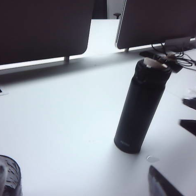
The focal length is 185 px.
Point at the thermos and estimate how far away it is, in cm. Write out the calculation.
Pixel: (140, 110)
Edges: (126, 98), (155, 110)
Size in the image = sqrt((155 - 126)^2 + (110 - 98)^2) = 31 px
Real size ≈ 6.1 cm
Distance = focal length * real size / size in the image = 185 * 6.1 / 31 = 36.4 cm
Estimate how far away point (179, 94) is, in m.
0.689
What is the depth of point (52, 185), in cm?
32.6
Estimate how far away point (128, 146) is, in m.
0.405
